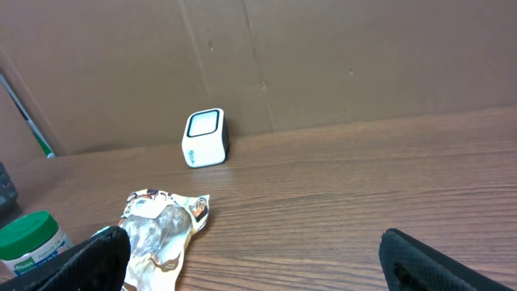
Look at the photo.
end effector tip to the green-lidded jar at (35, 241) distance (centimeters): 37.6
